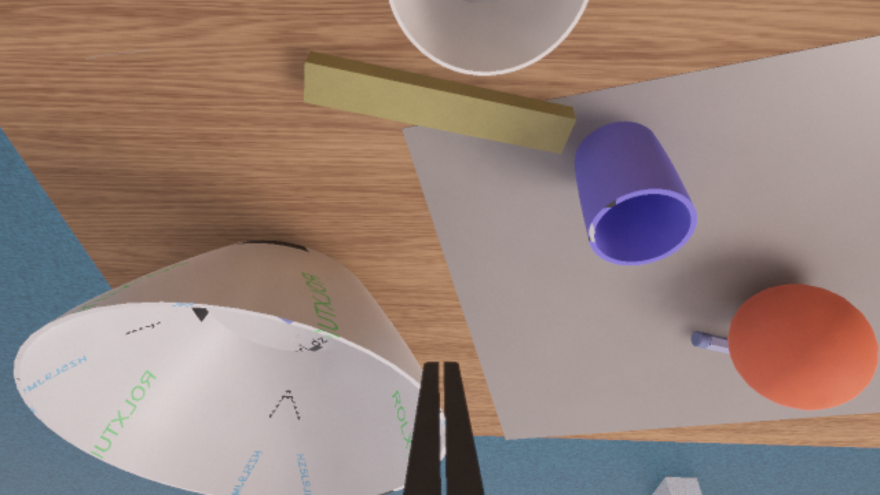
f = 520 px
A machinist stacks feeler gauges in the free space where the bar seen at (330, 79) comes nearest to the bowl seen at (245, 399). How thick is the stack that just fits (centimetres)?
Approximately 7.9 centimeters
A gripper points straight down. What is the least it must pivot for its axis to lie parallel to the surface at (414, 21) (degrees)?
Approximately 2°
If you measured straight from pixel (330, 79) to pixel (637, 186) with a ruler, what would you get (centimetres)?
Approximately 13.3 centimeters
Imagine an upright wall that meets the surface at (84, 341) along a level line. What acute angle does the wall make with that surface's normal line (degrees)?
Approximately 60°
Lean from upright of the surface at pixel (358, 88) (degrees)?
Approximately 90°
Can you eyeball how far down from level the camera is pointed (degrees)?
Approximately 45°
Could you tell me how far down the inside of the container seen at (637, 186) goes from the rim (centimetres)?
Approximately 4.7 centimeters
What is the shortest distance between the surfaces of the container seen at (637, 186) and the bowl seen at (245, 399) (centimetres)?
Approximately 9.8 centimeters
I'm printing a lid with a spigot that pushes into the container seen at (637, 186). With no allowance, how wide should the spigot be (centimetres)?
Approximately 3.9 centimeters
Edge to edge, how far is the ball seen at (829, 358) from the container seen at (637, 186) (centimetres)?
Approximately 10.2 centimeters
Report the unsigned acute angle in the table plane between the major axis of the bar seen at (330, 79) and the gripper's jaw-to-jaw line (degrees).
Approximately 13°
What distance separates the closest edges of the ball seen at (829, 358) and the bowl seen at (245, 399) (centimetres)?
Approximately 17.2 centimeters
